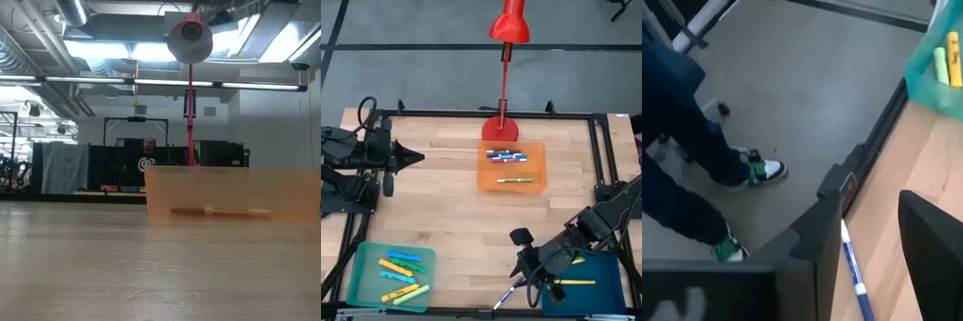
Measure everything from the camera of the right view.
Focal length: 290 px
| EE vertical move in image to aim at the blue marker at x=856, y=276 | down |
